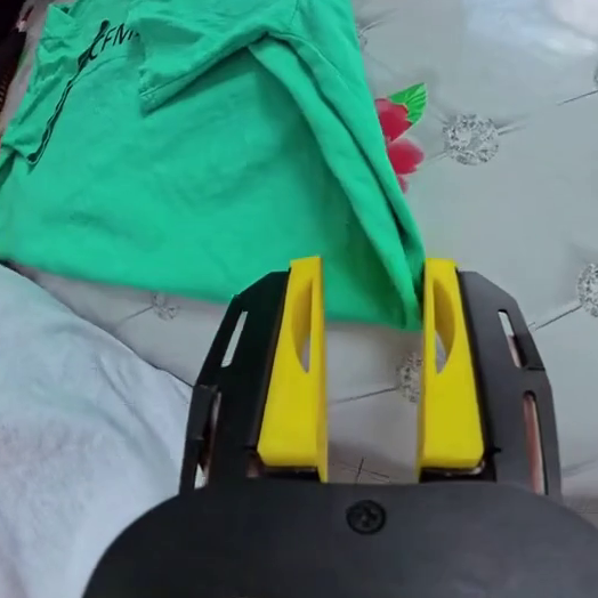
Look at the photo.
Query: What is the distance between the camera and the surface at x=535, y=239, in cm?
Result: 16.2 cm.
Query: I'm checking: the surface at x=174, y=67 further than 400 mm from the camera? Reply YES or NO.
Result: NO.
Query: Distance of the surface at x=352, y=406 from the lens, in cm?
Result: 21.9 cm.
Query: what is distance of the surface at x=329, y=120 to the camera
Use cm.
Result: 17.2 cm.
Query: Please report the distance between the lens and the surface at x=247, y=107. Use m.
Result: 0.221 m.
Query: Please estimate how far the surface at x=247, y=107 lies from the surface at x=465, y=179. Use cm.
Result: 17.1 cm.
